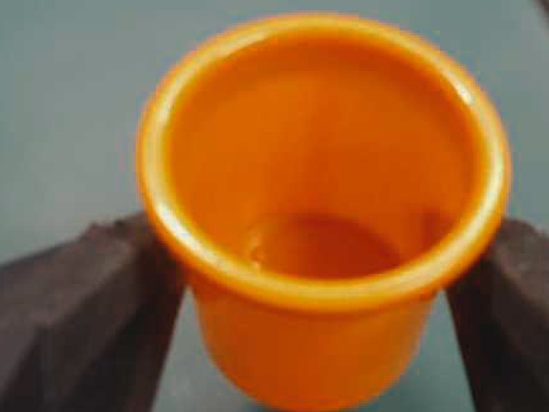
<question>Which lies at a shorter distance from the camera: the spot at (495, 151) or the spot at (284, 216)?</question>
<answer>the spot at (495, 151)</answer>
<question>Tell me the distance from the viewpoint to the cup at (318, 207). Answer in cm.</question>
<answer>15.5 centimeters</answer>
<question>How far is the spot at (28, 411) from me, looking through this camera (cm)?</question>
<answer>9.7 centimeters</answer>
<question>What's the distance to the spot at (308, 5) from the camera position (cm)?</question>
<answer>25.7 centimeters</answer>
